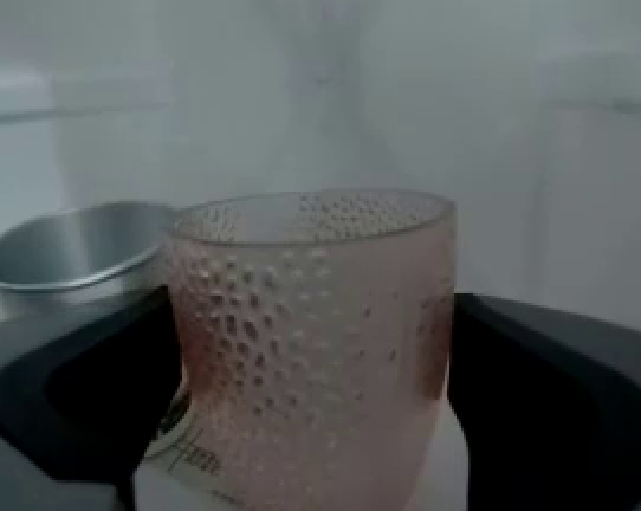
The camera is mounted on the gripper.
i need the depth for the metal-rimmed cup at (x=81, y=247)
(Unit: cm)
approx. 14.3 centimeters
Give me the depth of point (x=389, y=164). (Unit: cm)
approx. 17.2 centimeters
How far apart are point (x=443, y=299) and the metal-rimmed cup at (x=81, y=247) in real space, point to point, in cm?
approx. 14.4 centimeters
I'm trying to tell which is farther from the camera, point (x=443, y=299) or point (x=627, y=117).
point (x=627, y=117)
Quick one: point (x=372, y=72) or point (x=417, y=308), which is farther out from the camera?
point (x=372, y=72)
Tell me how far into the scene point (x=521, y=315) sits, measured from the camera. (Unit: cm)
approx. 7.2 centimeters
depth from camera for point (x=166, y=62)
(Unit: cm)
approx. 18.4 centimeters
